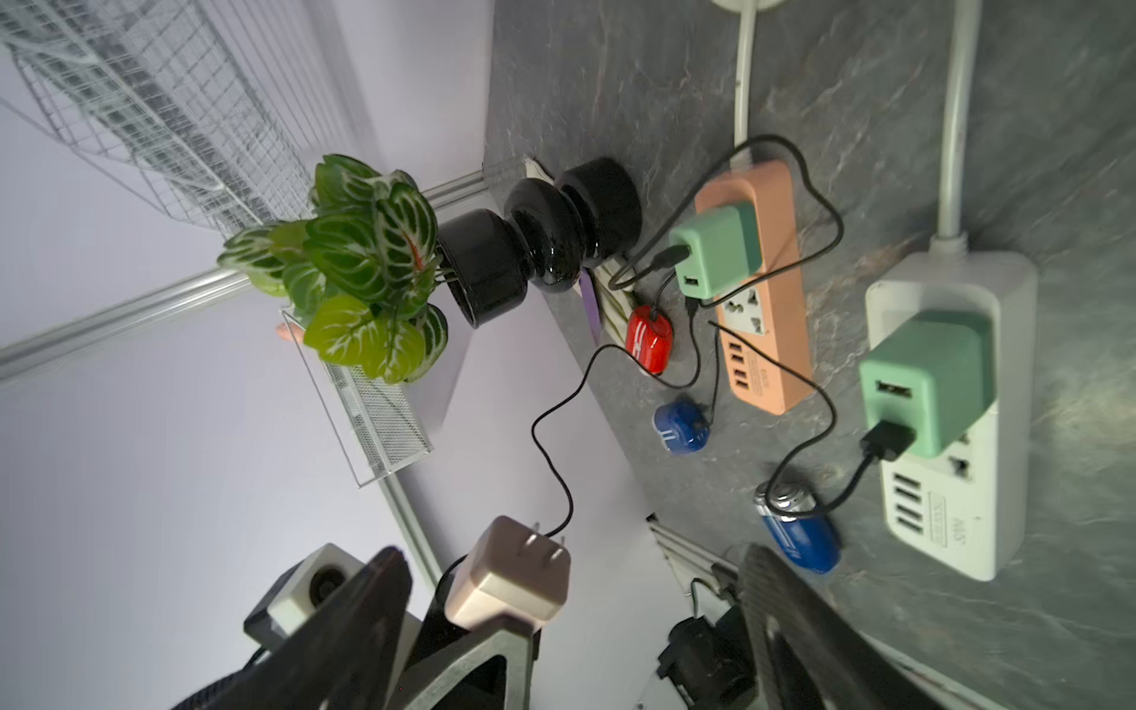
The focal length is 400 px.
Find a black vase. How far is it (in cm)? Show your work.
Location: (570, 223)
Edges: (454, 272), (637, 196)
Apparent span = √((637 - 454)² + (272 - 196)²) = 198 px
Actual span ≈ 17.9 cm
Depth = focal length · actual span / apparent span = 400 · 17.9 / 198 = 36.2 cm
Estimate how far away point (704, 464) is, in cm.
47.7
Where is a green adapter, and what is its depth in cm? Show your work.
Location: (929, 371)
Edges: (924, 312), (929, 458)
Apparent span = √((929 - 924)² + (458 - 312)²) = 146 px
Actual span ≈ 5.8 cm
Depth = focal length · actual span / apparent span = 400 · 5.8 / 146 = 15.9 cm
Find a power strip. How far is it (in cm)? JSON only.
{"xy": [956, 496], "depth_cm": 19.9}
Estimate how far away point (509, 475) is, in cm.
74.1
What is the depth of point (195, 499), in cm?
62.4
